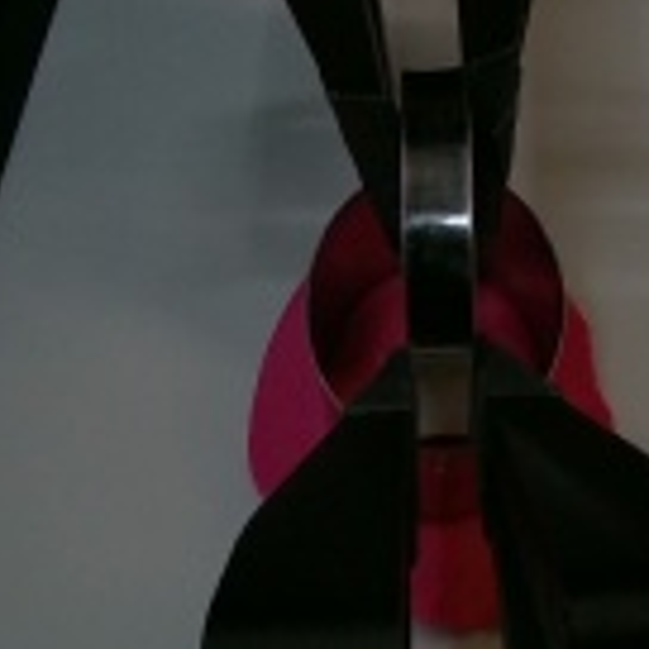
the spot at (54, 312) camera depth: 217mm
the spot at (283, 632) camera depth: 75mm
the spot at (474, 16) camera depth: 150mm
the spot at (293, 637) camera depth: 74mm
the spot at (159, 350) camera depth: 208mm
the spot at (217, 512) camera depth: 189mm
